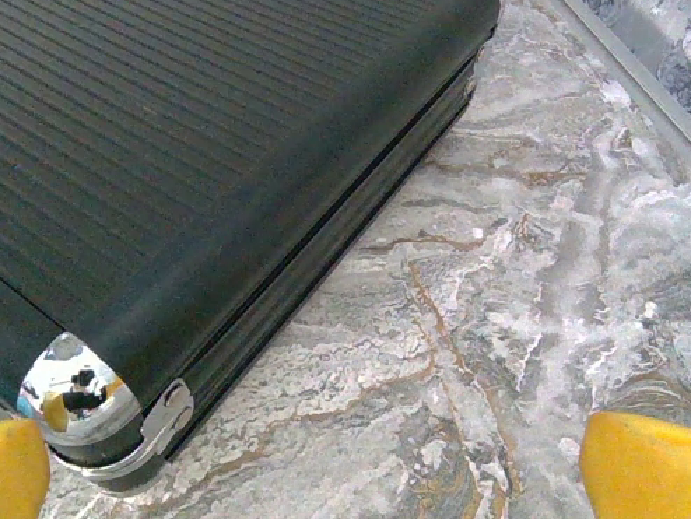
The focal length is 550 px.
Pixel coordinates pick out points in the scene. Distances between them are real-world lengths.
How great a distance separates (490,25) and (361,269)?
0.323 ft

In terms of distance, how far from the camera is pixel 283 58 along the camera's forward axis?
157 millimetres

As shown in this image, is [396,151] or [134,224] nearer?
[134,224]

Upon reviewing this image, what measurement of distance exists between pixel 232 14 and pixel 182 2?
0.058ft

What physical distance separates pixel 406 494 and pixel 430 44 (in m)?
0.134

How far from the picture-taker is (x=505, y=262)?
203 mm

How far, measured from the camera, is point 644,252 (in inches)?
8.42

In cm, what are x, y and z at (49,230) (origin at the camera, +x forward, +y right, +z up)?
(11.1, -6.3, 0.6)

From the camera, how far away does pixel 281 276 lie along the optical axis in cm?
13.9

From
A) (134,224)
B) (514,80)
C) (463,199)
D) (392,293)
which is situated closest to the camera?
(134,224)

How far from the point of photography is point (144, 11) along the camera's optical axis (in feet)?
0.537

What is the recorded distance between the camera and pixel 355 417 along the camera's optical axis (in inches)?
6.38

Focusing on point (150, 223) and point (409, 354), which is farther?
point (409, 354)

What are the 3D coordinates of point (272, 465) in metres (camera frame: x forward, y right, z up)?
(0.151, -0.020, -0.056)

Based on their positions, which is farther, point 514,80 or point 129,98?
point 514,80

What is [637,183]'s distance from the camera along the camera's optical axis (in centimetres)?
23.7

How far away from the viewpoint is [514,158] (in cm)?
23.8

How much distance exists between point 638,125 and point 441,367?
0.169 meters

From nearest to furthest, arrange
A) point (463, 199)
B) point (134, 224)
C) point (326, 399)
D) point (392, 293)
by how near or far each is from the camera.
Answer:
1. point (134, 224)
2. point (326, 399)
3. point (392, 293)
4. point (463, 199)

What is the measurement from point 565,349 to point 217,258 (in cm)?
12.4

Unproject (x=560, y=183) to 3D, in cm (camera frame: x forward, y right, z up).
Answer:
(23.2, 8.9, 3.2)

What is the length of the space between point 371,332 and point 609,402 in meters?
0.076

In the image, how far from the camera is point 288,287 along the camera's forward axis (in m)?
0.150
